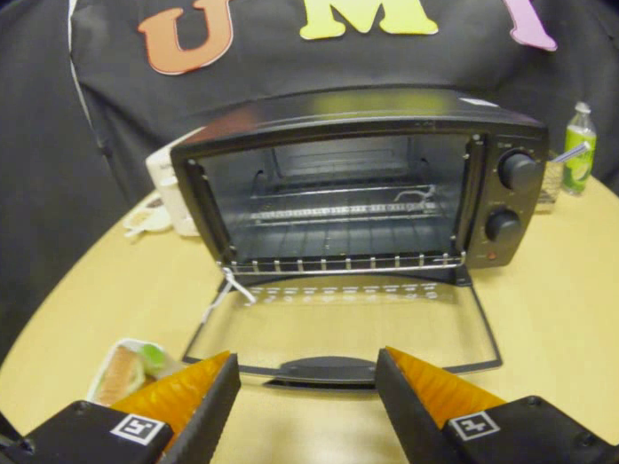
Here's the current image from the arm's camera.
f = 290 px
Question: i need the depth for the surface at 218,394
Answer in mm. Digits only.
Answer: 101

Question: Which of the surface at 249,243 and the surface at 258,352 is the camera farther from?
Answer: surface at 249,243

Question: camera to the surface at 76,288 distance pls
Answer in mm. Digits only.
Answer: 343

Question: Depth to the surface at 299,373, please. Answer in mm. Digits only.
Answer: 212

